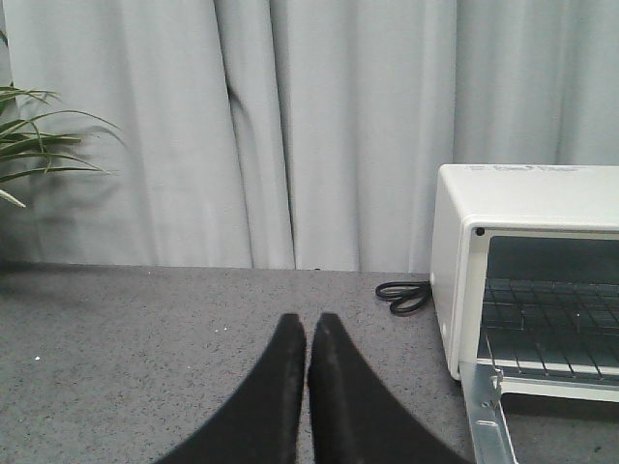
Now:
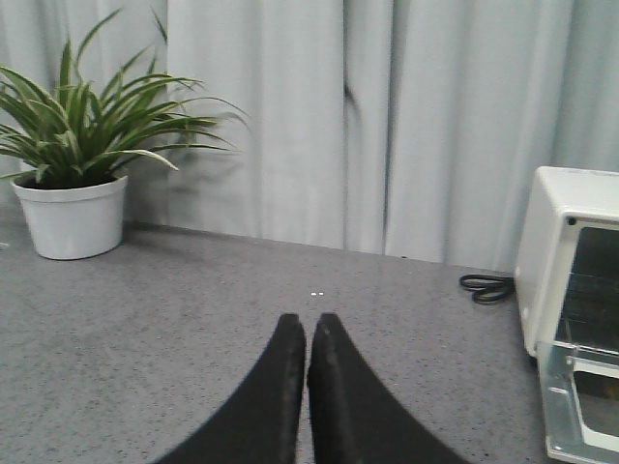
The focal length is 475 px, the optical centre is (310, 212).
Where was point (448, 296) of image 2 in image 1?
[365, 311]
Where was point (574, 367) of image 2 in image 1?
[501, 390]
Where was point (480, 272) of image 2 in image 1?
[395, 277]
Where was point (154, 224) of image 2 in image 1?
[26, 262]
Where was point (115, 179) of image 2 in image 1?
out of view
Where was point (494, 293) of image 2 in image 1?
[412, 301]
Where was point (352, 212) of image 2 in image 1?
[256, 226]
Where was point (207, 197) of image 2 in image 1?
[85, 226]
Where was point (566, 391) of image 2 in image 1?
[495, 424]
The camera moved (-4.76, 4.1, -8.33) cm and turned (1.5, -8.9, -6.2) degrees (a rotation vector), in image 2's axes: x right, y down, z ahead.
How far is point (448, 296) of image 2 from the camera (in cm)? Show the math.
Match in image 1: (365, 311)
Lens distortion: small
Corrected for the turn = (365, 311) rotated by (-1.5, 8.9, 6.2) degrees = (430, 337)
Shift in y = 337 - 296 = 41 px
Pixels from centre = 337 - 212 = 125 px
Depth = (focal length * move down - pixels from centre * move ahead) / shift = (475 * 4.1 - 125 * (-8.33)) / 41 = (1947.5 - (-1041.25)) / 41 = 2988.75 / 41 = 72.9 cm
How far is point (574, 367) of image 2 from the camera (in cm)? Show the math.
Match in image 1: (501, 390)
Lens distortion: small
Corrected for the turn = (501, 390) rotated by (-1.5, 8.9, 6.2) degrees = (572, 444)
Shift in y = 444 - 367 = 77 px
Pixels from centre = 444 - 212 = 232 px
Depth = (focal length * move down - pixels from centre * move ahead) / shift = (475 * 4.1 - 232 * (-8.33)) / 77 = (1947.5 - (-1932.56)) / 77 = 3880.06 / 77 = 50.4 cm
